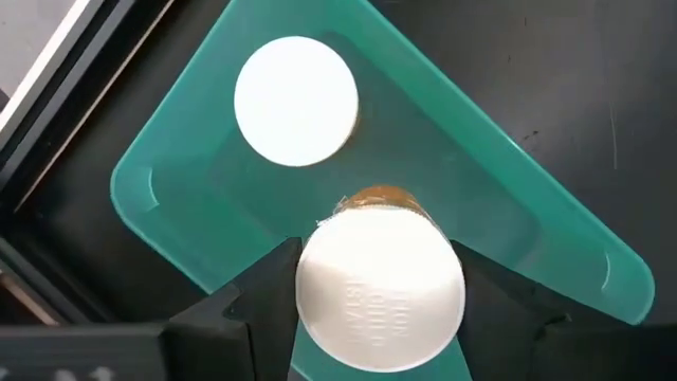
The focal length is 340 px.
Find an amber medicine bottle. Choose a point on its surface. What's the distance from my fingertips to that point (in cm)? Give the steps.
Where the fingertips would meet: at (373, 253), depth ≈ 11.0 cm
Amber medicine bottle: at (380, 294), depth ≈ 8.6 cm
Forward = object depth − fingertip depth = 8.6 − 11.0 = -2.4 cm
Right of the fingertips ≈ 0.0 cm
Down from the fingertips ≈ 0.6 cm
Straight-line distance = √(forward² + right² + down²) = √((-2.4)² + 0.0² + 0.6²) = 2.5 cm
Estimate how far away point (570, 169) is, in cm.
17.5
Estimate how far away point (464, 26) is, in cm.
16.9
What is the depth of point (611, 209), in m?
0.176
